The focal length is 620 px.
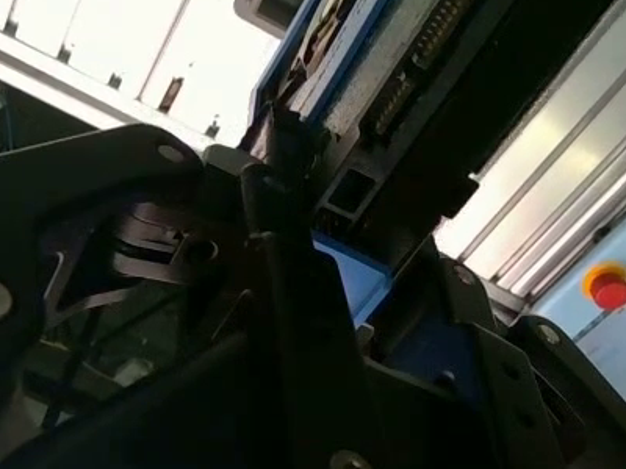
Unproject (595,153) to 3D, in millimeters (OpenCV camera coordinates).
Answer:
(221, -63, 489)

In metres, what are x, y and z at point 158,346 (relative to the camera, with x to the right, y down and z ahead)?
(-0.416, 0.301, 1.675)

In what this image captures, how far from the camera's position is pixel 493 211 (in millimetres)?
518

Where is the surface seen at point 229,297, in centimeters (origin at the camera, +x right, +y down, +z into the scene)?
(-1.3, 1.0, 9.9)

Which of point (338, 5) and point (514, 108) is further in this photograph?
point (338, 5)

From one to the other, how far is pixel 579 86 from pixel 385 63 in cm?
39.6

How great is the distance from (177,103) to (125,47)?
0.179ft

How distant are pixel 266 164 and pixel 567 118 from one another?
410 millimetres

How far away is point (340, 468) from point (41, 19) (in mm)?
445

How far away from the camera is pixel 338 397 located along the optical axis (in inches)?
2.93

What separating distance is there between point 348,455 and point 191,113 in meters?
0.43

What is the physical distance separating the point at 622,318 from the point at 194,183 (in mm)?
525

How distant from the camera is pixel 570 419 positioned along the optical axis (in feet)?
0.35

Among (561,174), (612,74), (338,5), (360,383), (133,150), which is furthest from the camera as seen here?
(561,174)

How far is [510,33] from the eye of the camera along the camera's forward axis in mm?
100

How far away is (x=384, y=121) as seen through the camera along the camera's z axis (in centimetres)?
11.4

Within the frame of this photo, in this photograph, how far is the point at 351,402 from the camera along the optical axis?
7.5 cm

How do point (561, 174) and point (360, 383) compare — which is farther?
point (561, 174)

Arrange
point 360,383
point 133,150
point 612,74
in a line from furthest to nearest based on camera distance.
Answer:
1. point 612,74
2. point 133,150
3. point 360,383

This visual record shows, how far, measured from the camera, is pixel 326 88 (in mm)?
139

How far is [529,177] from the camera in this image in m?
0.50

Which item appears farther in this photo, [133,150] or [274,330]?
[133,150]

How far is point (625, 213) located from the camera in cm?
50.9
